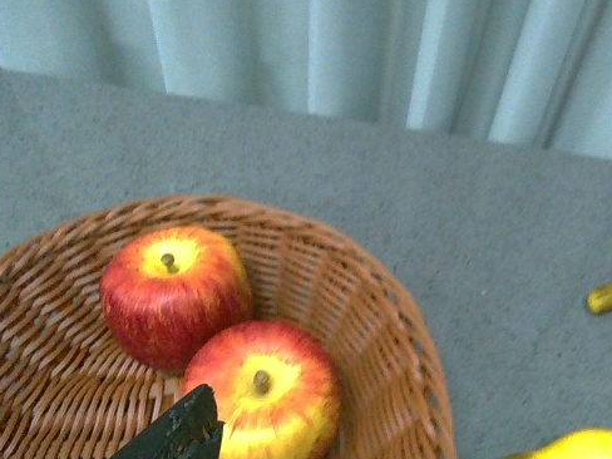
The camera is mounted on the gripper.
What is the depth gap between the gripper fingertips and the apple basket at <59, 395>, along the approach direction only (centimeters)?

11.9 cm.

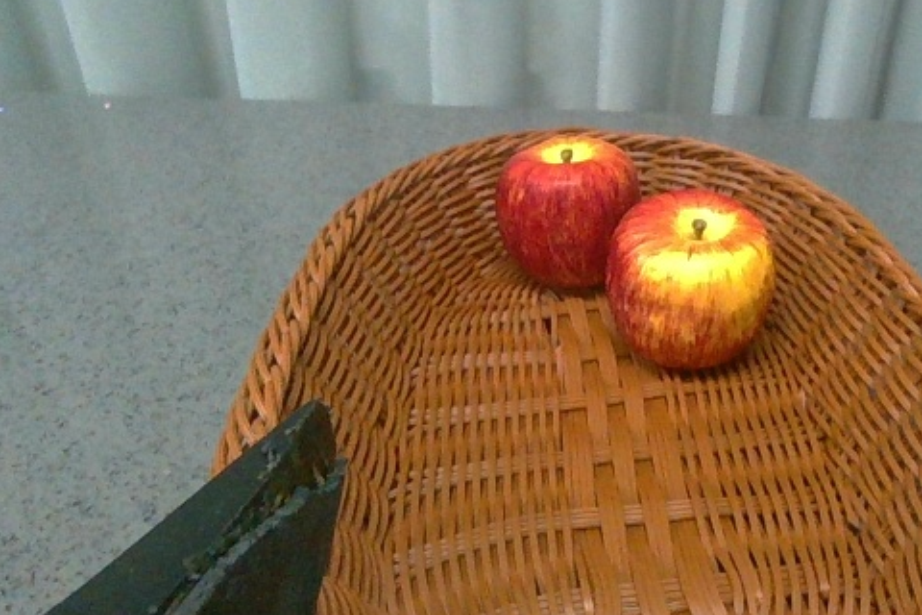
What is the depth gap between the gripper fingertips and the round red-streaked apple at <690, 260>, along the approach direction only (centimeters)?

18.0 cm.

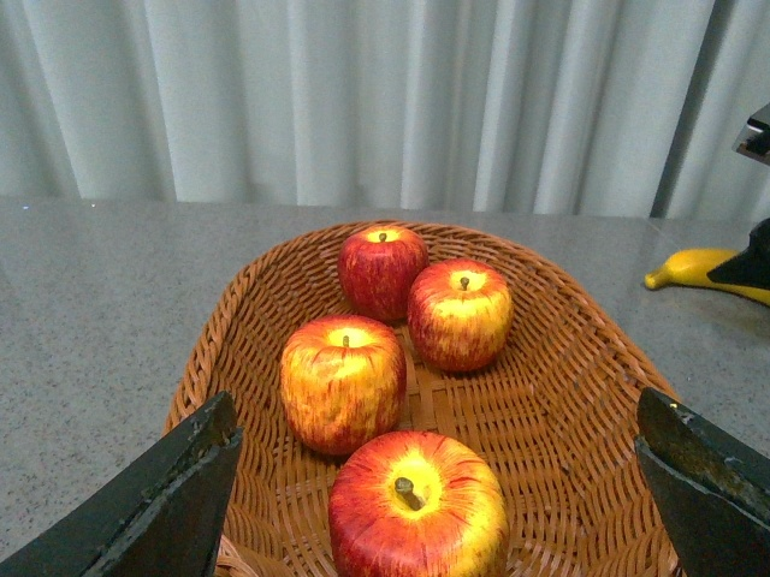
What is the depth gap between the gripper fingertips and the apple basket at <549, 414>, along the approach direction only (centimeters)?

14.1 cm.

